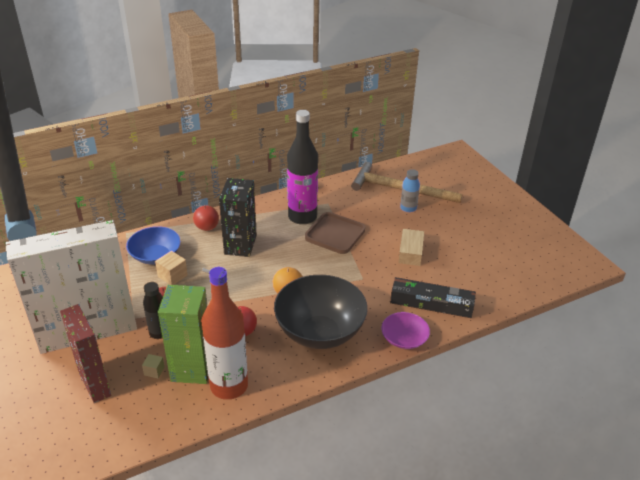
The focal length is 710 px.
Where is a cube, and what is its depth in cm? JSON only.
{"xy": [171, 268], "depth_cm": 161.1}
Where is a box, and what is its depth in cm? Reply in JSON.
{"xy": [71, 281], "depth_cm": 139.0}
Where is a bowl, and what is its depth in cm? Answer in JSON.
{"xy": [152, 244], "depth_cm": 174.1}
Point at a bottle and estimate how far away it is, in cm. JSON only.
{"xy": [224, 340], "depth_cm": 128.5}
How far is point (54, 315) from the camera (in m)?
1.425
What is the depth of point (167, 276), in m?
1.627
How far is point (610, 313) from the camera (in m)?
2.869
